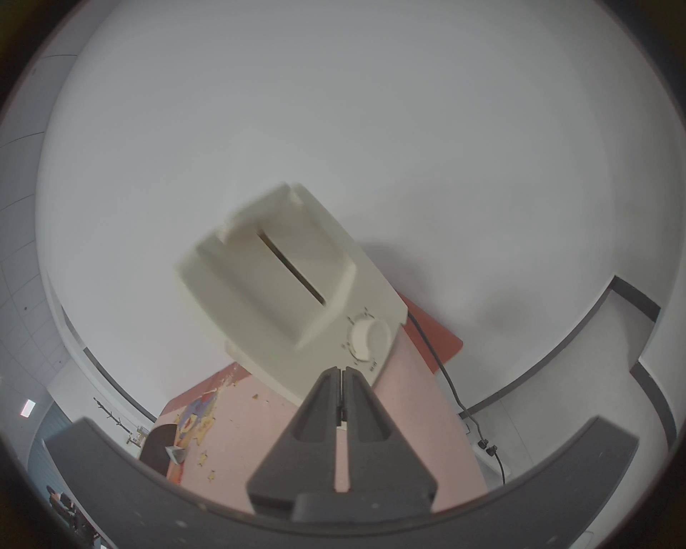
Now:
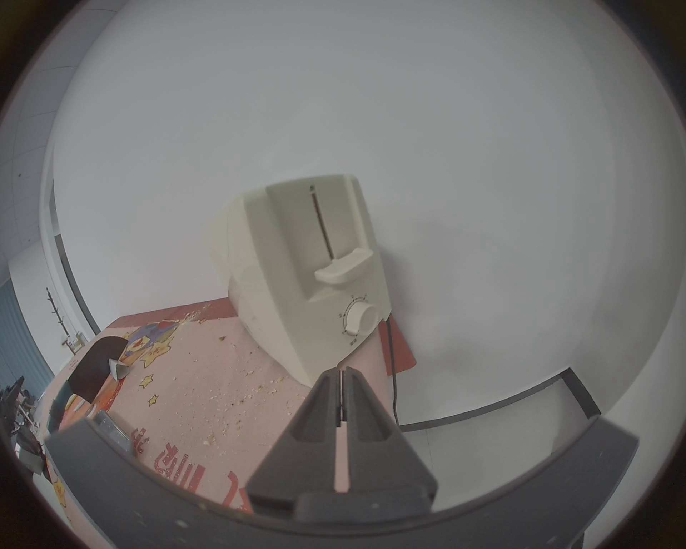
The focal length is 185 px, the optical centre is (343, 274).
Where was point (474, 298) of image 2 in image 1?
[494, 252]
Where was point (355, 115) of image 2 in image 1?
[288, 127]
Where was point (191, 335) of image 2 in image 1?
[229, 401]
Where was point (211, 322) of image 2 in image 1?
[243, 381]
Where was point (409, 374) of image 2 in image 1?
[459, 356]
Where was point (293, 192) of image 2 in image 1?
[231, 238]
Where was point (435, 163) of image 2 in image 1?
[389, 133]
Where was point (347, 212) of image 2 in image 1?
[306, 229]
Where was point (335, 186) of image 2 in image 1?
[280, 208]
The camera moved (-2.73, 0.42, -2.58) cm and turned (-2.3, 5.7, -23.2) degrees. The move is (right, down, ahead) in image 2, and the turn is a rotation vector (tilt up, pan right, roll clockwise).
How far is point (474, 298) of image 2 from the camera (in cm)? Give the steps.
Same point in image 1: (494, 252)
Lens distortion: too large to triangulate
Estimated depth ≈ 34.5 cm
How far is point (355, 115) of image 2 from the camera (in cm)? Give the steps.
Same point in image 1: (288, 127)
Lens distortion: too large to triangulate
Estimated depth ≈ 23.5 cm
